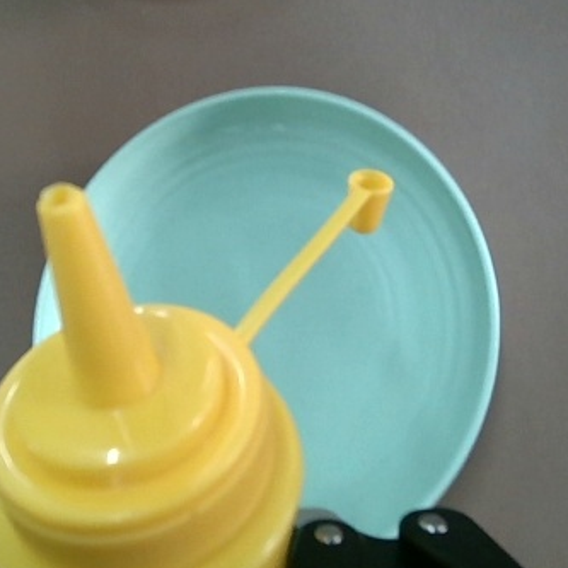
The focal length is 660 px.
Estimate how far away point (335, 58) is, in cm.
30.5
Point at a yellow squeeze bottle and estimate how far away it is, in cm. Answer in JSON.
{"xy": [140, 478], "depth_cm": 8.9}
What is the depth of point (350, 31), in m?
0.306
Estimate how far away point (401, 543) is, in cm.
10.5
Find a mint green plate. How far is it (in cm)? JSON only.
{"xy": [370, 343], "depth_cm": 25.8}
